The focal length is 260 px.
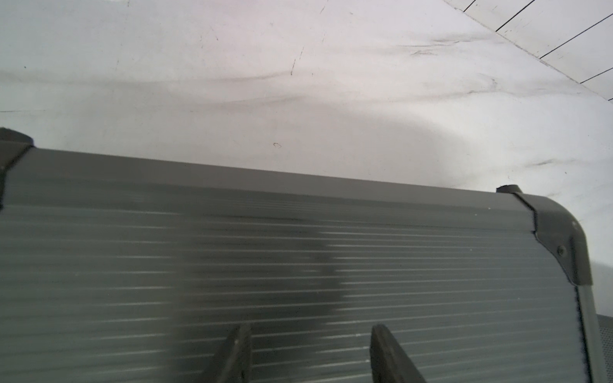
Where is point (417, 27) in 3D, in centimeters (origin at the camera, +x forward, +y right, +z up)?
(29.4, 12.3, 17.1)

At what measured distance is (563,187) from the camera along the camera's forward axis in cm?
32.2

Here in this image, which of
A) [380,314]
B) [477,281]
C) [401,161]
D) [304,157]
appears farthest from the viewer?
[401,161]

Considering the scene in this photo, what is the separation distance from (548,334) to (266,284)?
0.17 metres

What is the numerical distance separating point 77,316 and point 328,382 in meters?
0.10

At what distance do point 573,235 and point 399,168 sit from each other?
0.13m

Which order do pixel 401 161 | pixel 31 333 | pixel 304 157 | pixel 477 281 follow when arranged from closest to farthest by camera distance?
pixel 31 333 → pixel 477 281 → pixel 304 157 → pixel 401 161

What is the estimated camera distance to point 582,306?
161 mm

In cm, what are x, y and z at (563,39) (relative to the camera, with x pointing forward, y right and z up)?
(33.9, 32.2, 17.9)

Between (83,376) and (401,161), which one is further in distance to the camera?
(401,161)

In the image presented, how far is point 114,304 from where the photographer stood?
0.304 ft

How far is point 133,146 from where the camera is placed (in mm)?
187

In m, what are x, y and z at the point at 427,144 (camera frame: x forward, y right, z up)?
(0.273, 0.124, 0.045)

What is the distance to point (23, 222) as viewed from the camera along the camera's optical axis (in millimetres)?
89

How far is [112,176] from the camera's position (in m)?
0.10

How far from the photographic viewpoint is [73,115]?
17.6 centimetres

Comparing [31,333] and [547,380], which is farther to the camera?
[547,380]

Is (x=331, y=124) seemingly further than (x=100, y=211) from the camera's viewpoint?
Yes

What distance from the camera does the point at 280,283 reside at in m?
0.11

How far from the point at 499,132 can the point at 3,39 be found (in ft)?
1.48

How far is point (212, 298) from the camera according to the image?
0.340 feet

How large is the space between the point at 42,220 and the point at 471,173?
1.100 ft

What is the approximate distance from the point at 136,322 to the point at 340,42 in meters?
0.26
